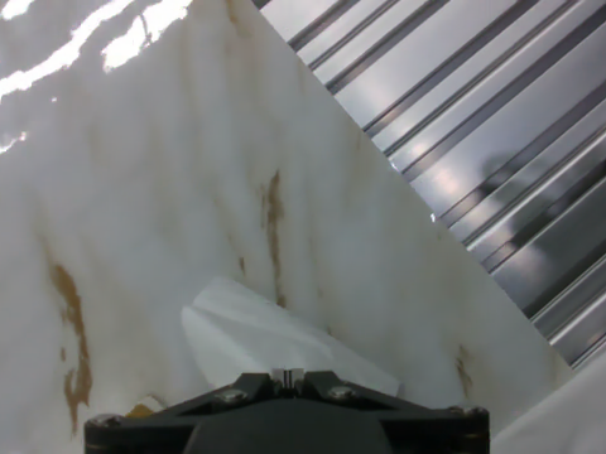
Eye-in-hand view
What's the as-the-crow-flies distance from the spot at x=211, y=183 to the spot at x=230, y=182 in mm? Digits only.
12

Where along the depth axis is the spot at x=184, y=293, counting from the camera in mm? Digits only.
355

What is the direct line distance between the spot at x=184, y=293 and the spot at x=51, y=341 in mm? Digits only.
87

